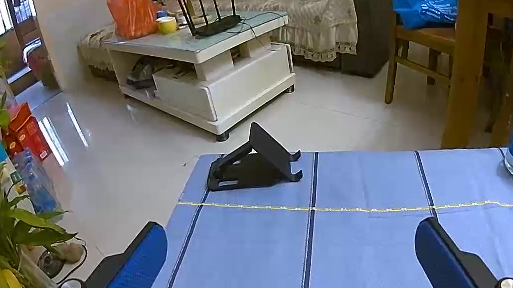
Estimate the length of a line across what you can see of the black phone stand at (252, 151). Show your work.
Real size ≈ 8.9 cm
Endpoints: (250, 128), (255, 187)
Size in the image = √((255 − 250)² + (187 − 128)²) = 59 px
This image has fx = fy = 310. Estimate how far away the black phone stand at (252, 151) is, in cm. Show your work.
Depth = focal length × real size / size in the image = 310 × 8.9 / 59 = 46.8 cm
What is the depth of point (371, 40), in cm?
160.7
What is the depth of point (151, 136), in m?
1.53
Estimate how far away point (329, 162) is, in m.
0.48
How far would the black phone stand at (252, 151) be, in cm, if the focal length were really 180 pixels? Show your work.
Depth = focal length × real size / size in the image = 180 × 8.9 / 59 = 27.2 cm
